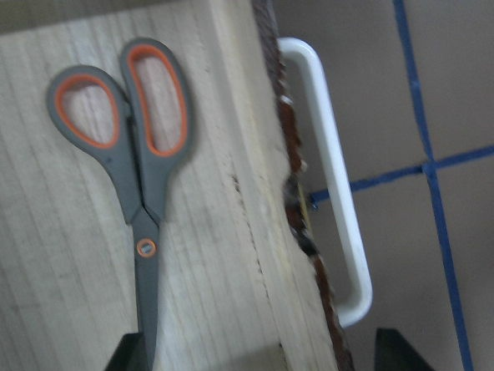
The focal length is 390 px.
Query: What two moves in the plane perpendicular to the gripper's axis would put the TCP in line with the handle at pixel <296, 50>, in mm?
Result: Right 24 millimetres, up 133 millimetres
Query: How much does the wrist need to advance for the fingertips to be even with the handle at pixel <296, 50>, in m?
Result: About 0.056 metres
